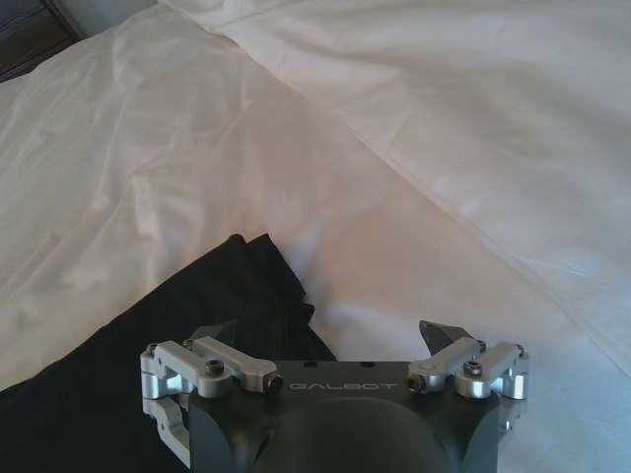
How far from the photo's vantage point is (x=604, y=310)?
179mm

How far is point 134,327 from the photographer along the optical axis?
30.8cm

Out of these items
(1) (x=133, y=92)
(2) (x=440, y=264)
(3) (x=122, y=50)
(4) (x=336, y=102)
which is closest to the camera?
(2) (x=440, y=264)

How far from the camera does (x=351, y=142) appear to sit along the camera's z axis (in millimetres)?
363

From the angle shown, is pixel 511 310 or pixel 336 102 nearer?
pixel 511 310

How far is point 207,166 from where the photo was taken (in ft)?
1.410

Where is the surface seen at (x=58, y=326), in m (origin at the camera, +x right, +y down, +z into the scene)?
(-0.231, 0.079, 0.352)

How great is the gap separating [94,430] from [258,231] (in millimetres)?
189

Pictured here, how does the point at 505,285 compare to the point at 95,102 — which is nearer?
the point at 505,285

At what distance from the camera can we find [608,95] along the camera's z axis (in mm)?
213

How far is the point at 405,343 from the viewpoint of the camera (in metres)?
0.229

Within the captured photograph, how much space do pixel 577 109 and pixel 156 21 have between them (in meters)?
1.086

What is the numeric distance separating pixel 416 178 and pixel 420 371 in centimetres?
17.6

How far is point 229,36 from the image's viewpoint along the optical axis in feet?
2.382

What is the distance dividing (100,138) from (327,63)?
0.412 m

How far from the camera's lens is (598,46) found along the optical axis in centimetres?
22.5

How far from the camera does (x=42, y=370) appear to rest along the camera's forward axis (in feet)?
1.067

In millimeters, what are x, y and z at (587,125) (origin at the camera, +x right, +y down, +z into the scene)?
(153, -64, 212)

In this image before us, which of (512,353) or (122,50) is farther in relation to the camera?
(122,50)

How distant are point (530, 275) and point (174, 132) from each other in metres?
0.481

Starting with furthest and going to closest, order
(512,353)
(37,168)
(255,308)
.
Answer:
(37,168) → (255,308) → (512,353)

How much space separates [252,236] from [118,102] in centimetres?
49.9

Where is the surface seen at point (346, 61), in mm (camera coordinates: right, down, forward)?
(35, -172, 368)
